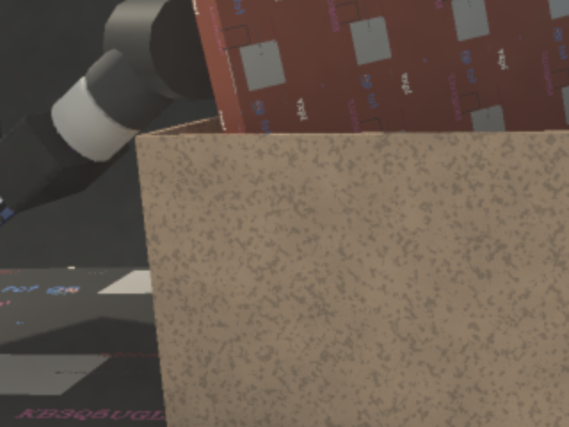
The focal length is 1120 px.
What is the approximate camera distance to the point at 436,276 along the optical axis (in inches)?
26.89

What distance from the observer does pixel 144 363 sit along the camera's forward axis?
3.269 ft

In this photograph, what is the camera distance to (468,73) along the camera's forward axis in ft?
2.713

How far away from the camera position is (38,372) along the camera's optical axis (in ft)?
3.271

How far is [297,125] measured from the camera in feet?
2.581

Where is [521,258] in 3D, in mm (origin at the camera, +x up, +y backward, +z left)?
(-27, -658, -141)

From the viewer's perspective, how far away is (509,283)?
2.178ft

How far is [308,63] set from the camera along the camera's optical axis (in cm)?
78.4

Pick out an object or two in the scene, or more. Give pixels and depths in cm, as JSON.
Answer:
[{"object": "box", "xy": [408, 25], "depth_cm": 80.6}]

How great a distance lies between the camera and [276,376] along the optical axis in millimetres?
745
